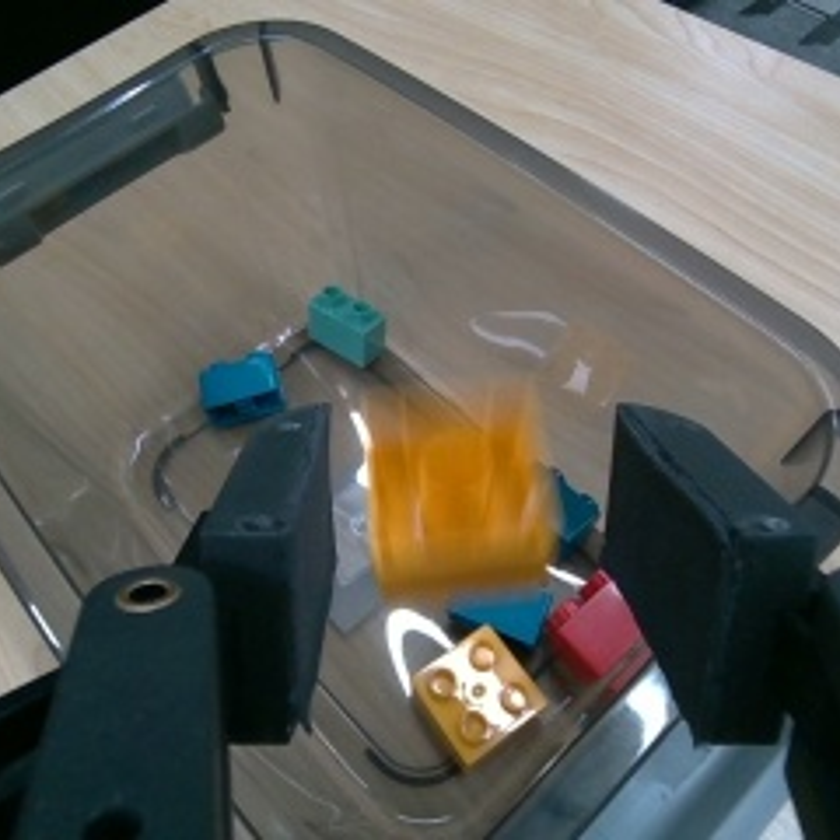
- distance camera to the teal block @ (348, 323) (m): 0.317
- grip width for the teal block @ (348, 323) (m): 0.034
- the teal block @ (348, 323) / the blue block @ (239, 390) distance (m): 0.052
